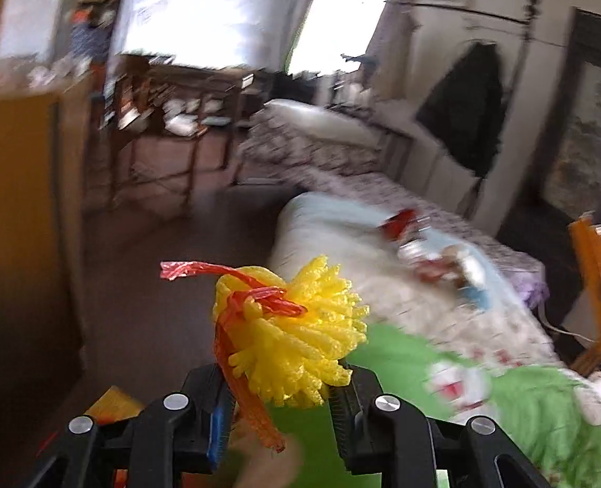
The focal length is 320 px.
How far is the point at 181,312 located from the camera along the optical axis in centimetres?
99.0

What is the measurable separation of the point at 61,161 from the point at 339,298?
0.61m

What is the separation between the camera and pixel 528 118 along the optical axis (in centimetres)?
138.5

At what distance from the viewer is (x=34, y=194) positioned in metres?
0.43

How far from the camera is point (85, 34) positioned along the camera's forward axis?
235.9cm

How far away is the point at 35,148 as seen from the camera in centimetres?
39.2

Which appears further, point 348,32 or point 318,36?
point 318,36

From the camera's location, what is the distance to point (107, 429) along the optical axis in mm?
62

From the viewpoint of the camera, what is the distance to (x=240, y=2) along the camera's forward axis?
2.93 m

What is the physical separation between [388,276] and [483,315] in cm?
18.3

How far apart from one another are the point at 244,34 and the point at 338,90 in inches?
64.53

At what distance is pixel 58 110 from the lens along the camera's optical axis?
0.40 metres

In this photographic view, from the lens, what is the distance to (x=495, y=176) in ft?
5.39

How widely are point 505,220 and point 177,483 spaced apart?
1873 mm

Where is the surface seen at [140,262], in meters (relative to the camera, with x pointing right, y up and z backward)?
(-0.624, -0.068, -1.147)

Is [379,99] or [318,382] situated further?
[379,99]

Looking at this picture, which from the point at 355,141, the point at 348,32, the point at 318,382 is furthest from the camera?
the point at 348,32

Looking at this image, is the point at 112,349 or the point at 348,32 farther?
the point at 348,32

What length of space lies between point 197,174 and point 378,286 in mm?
2013

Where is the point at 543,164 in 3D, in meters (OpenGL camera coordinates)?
(1.303, 0.444, -1.320)

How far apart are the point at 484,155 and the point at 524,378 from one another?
1.60m

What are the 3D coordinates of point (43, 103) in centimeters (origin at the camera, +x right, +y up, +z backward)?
(-41.7, 24.3, -36.6)

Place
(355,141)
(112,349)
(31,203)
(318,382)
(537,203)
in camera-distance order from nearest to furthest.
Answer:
(318,382) < (31,203) < (112,349) < (537,203) < (355,141)
